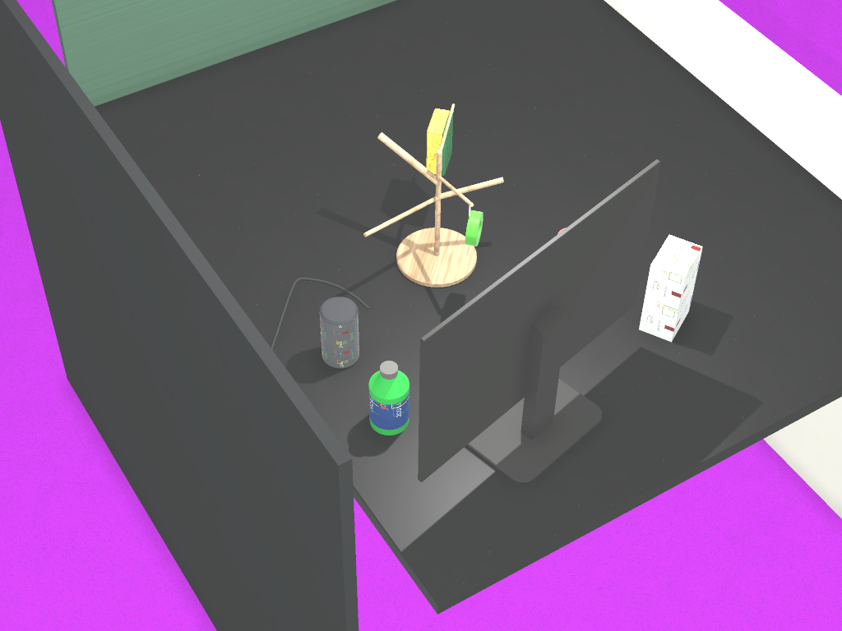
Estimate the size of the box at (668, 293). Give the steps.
True span ≈ 18.7 cm
Edge pixels: (659, 337), (680, 238)
Span in the image = √((680 - 659)² + (337 - 238)²) = 101 px
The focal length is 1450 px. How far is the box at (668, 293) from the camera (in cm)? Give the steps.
Distance = focal length × true span / span in the image = 1450 × 18.7 / 101 = 268.5 cm
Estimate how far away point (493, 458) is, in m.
2.41
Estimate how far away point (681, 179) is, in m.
2.91
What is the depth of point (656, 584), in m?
3.18
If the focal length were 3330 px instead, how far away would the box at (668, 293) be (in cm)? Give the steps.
Distance = focal length × true span / span in the image = 3330 × 18.7 / 101 = 616.5 cm
